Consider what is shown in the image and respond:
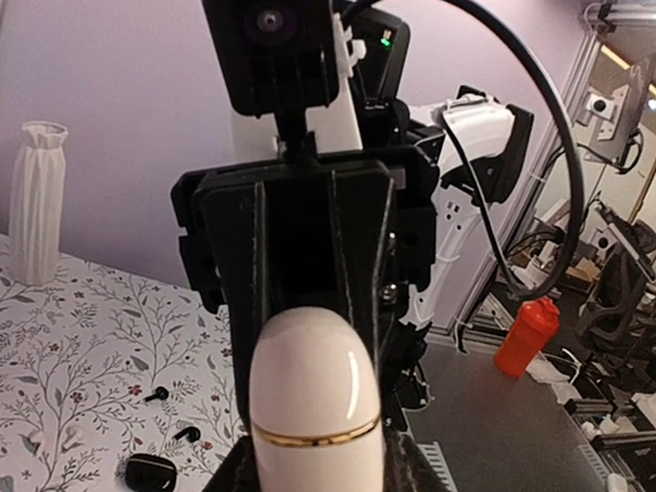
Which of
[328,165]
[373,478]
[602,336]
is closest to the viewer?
[373,478]

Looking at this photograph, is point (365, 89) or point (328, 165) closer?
point (328, 165)

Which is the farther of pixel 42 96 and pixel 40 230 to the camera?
pixel 42 96

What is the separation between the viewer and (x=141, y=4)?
55.1 cm

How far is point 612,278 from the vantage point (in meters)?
2.301

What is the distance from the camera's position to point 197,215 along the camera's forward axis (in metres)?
0.149

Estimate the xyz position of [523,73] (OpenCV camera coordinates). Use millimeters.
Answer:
(356, -312, 681)

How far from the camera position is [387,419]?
0.584 m

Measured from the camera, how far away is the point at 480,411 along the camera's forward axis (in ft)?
2.224

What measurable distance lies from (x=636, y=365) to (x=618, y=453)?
97.29 inches

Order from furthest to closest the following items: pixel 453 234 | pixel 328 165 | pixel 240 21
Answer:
1. pixel 453 234
2. pixel 328 165
3. pixel 240 21

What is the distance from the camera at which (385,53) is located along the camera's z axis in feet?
0.684

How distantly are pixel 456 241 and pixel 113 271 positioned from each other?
55.1 cm

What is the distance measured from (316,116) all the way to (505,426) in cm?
69.1

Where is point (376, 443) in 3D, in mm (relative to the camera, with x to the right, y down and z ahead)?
(8, 32, 64)

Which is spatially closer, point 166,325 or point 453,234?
point 453,234

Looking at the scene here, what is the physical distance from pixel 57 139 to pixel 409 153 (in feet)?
1.725

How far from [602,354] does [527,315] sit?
2.231 m

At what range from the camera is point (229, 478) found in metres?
0.074

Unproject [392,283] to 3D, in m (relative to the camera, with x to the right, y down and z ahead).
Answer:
(0.024, 0.014, 0.159)

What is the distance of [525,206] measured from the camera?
0.775 metres

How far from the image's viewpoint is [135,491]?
0.353m

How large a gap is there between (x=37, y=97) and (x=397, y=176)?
2.314 feet
